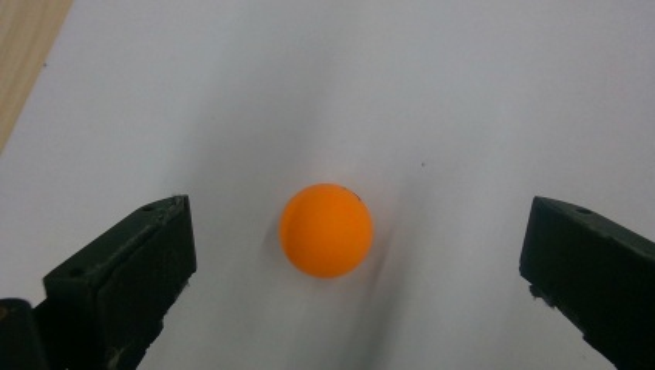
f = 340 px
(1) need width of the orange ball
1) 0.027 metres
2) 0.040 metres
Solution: 2
